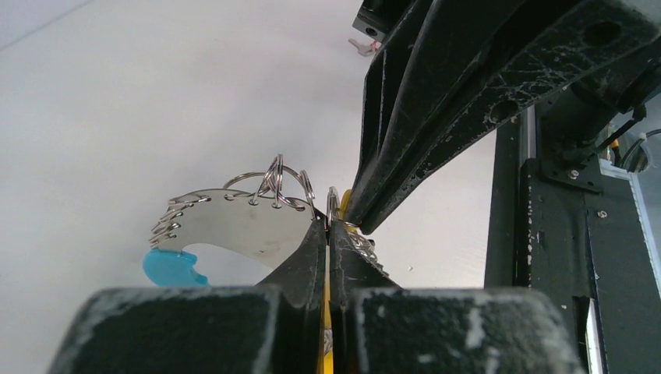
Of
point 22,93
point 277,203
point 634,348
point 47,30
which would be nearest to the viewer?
point 277,203

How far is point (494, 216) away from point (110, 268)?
0.392 metres

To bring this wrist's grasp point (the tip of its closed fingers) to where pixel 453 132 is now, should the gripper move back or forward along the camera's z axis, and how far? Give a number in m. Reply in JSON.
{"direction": "back", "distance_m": 0.031}

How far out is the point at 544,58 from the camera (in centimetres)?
9.3

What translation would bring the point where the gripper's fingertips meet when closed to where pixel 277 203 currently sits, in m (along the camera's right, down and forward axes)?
(-0.022, -0.011, -0.005)

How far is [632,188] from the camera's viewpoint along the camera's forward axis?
1.292 feet

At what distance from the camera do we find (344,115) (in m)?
0.449

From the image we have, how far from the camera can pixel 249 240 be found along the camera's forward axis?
0.521 feet

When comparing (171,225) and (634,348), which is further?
(634,348)

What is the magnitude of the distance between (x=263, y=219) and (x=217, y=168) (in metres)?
0.256

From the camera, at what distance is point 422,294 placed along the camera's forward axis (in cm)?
3.4

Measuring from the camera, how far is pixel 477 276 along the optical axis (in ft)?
1.060

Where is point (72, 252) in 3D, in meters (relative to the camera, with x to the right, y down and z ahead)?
(-0.244, 0.059, 0.311)

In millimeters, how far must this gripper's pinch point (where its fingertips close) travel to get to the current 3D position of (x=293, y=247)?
20

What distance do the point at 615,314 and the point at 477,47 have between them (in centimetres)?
33.4

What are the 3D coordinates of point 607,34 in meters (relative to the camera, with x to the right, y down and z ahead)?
(0.069, -0.039, 0.084)

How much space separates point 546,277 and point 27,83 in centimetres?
66.7

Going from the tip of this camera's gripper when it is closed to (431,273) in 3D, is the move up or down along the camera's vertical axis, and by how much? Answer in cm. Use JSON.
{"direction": "down", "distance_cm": 6.2}

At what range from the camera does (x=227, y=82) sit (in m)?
0.477

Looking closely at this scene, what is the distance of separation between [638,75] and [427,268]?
27.7 centimetres

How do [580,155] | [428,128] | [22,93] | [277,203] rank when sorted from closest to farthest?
[428,128] < [277,203] < [580,155] < [22,93]

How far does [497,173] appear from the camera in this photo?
0.411 meters

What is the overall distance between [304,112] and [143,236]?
0.794 feet

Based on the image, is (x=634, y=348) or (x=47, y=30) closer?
(x=634, y=348)

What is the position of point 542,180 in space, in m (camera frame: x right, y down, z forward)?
(0.249, -0.011, 0.397)

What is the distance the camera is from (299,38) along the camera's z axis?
1.824 feet

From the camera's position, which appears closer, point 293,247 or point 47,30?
point 293,247
